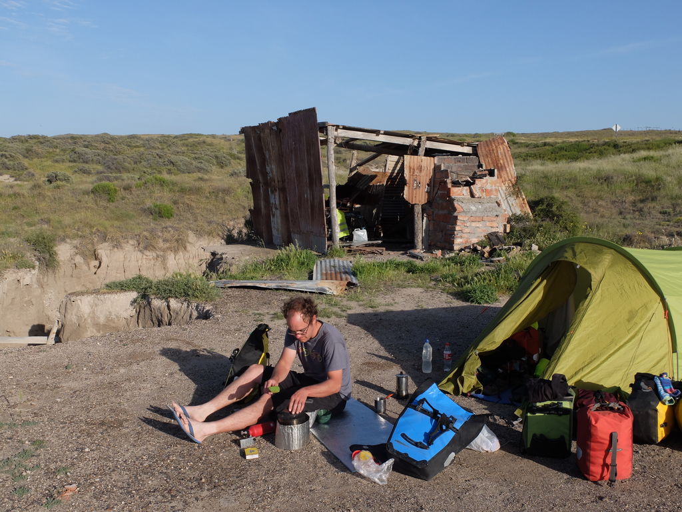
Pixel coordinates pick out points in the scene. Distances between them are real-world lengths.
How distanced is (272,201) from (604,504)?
41.3ft

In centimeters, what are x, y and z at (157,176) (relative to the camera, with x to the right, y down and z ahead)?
(-814, -353, 2536)

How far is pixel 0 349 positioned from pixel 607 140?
50.6 meters

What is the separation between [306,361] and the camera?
475 cm

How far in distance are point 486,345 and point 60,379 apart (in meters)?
4.45

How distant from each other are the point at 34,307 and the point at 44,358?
21.3 ft

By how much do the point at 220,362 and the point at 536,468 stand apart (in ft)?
12.2

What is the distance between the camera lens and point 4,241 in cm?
1397

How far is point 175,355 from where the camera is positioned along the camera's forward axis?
6.79 m

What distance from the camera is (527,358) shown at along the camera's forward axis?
19.4ft

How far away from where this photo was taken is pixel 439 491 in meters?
3.81

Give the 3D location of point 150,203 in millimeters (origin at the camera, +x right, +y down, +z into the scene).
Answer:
(-6612, -1812, 19812)

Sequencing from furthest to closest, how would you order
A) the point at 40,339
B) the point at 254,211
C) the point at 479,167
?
the point at 254,211 > the point at 479,167 > the point at 40,339

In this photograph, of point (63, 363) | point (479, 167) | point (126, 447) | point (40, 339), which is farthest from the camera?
point (479, 167)

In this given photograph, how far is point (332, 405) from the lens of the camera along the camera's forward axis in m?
4.62

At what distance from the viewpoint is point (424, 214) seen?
44.7ft

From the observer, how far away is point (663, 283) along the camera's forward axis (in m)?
4.95

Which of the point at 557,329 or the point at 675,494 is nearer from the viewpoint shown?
the point at 675,494

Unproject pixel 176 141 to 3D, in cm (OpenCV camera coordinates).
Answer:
(-1517, -1051, 5262)

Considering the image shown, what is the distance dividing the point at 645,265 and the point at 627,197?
15.0m

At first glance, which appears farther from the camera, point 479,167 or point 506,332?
point 479,167

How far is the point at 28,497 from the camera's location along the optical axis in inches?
147

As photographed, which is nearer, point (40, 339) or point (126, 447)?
point (126, 447)
